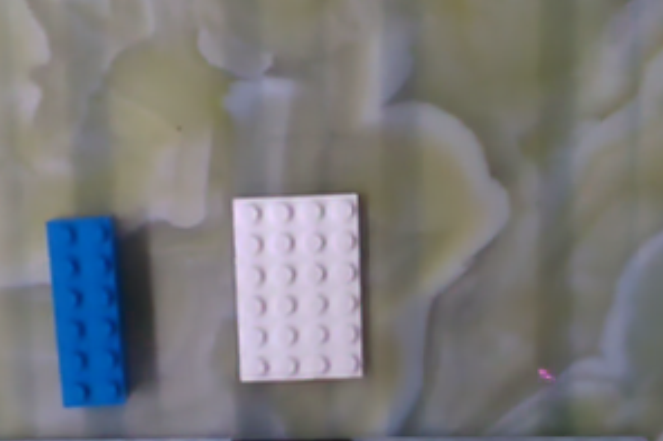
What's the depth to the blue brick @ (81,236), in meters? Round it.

Depth: 0.25 m.

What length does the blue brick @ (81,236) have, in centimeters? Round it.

5 cm end to end.

